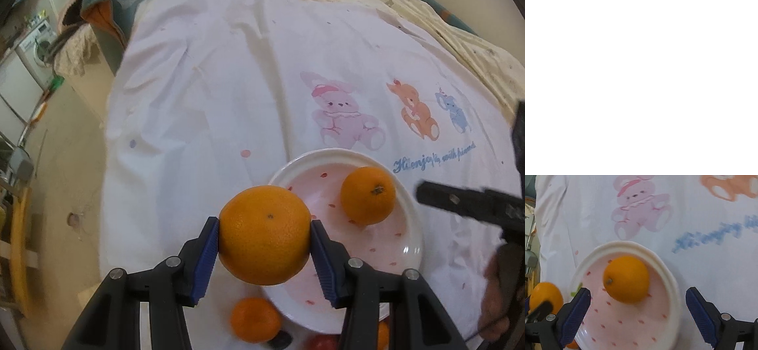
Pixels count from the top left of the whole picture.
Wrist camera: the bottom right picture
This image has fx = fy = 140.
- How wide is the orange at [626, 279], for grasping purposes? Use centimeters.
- 5.9 cm
